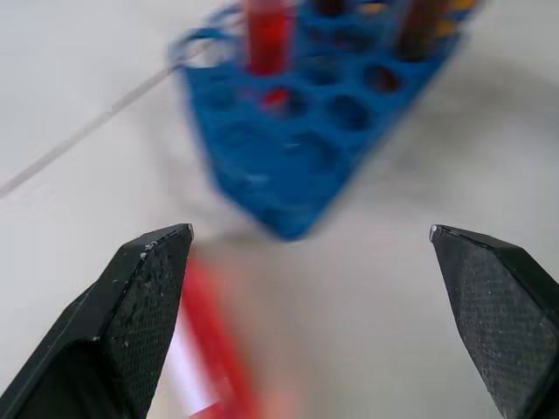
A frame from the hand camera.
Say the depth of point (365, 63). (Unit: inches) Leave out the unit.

8.2

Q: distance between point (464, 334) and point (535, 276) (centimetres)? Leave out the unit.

2.8

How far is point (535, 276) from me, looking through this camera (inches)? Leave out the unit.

2.6

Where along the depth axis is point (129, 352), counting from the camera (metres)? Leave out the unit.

0.063

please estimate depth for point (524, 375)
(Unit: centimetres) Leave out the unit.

6.4

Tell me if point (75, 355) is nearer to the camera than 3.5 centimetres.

no

